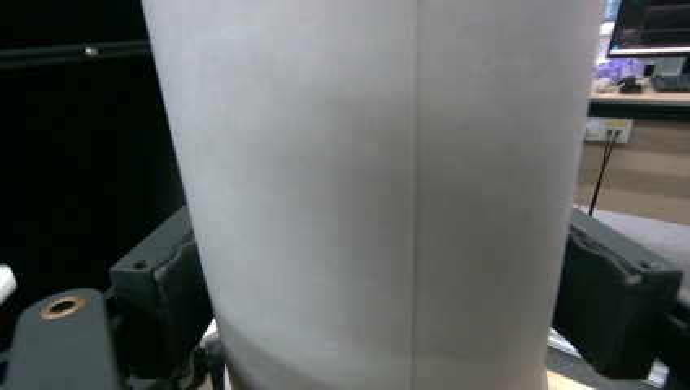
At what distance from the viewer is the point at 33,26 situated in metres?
0.84

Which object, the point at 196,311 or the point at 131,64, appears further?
the point at 131,64

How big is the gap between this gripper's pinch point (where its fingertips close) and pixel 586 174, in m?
1.47

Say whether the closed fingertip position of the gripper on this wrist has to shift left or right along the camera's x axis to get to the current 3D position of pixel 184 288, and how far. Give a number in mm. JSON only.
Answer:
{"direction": "left", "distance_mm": 40}

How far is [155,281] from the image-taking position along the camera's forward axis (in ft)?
0.20

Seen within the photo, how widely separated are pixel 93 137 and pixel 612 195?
1722 mm

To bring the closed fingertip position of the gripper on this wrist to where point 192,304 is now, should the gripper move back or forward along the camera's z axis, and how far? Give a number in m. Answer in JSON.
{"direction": "back", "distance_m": 0.040}

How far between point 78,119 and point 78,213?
269mm

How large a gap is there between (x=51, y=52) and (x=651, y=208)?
73.69 inches

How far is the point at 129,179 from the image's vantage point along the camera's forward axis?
1.11 meters

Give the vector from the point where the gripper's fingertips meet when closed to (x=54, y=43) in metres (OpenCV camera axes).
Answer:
(-0.729, -0.386, 0.763)

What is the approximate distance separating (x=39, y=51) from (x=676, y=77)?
1983mm

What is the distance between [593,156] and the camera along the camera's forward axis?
1247 millimetres

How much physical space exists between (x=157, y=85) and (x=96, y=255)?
0.56 metres

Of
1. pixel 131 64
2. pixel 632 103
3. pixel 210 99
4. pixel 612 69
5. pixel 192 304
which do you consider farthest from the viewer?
pixel 612 69

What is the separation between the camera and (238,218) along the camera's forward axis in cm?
5.4

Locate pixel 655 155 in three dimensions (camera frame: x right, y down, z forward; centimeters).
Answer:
(102.9, -13.1, 115.9)

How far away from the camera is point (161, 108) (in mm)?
1142

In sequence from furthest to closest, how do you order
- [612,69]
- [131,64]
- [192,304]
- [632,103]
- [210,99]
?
[612,69]
[131,64]
[632,103]
[192,304]
[210,99]

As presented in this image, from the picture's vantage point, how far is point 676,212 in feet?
3.89

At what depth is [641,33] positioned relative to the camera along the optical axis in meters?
1.28

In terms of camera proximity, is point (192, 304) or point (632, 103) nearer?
point (192, 304)

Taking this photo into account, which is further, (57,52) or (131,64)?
(131,64)

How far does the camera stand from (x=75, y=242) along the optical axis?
1015 mm

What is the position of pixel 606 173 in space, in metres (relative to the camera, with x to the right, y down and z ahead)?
(0.941, -0.078, 1.258)

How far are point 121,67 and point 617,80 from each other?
1693mm

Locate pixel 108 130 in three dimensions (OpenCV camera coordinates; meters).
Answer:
(-0.691, -0.189, 1.032)
